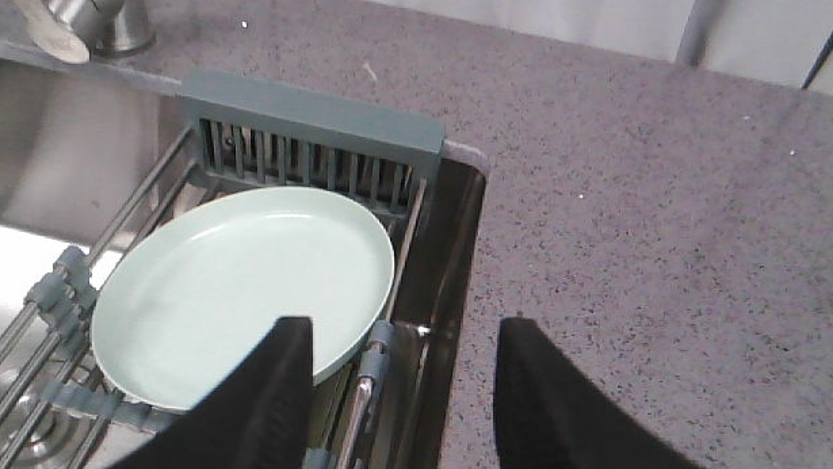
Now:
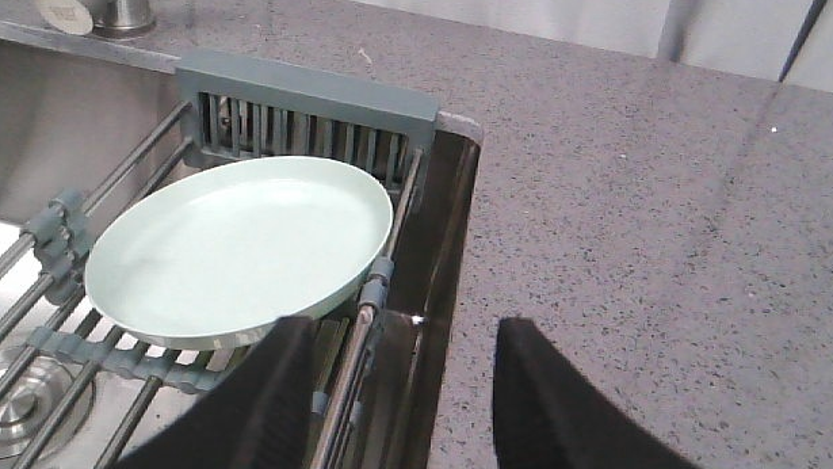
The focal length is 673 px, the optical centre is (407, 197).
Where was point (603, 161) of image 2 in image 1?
[611, 199]
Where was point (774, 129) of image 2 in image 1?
[792, 152]
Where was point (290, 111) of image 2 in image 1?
[293, 139]
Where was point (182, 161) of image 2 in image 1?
[187, 184]
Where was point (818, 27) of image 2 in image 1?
out of view
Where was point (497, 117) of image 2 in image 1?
[504, 146]
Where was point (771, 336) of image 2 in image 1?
[767, 416]
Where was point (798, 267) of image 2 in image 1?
[802, 330]
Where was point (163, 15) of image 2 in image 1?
[162, 27]
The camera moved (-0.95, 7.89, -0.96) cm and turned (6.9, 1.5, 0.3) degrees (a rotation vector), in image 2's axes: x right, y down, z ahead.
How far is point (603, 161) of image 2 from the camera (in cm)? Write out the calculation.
Same point in image 1: (611, 199)
Lens distortion: small
With the camera's turn undone = (611, 199) rotated by (-6.9, -1.5, -0.3) degrees = (594, 279)
Parallax in y = 279 - 161 = 118 px
Pixels from centre = 279 - 197 = 82 px
Depth = (focal length * move down - pixels from centre * move ahead) / parallax = (673 * 7.89 - 82 * (-0.96)) / 118 = (5309.97 - (-78.72)) / 118 = 5388.69 / 118 = 45.7 cm
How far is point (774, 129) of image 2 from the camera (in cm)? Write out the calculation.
Same point in image 1: (792, 152)
Lens distortion: small
With the camera's turn undone = (792, 152) rotated by (-6.9, -1.5, -0.3) degrees = (769, 231)
Parallax in y = 231 - 129 = 102 px
Pixels from centre = 231 - 197 = 34 px
Depth = (focal length * move down - pixels from centre * move ahead) / parallax = (673 * 7.89 - 34 * (-0.96)) / 102 = (5309.97 - (-32.64)) / 102 = 5342.61 / 102 = 52.4 cm
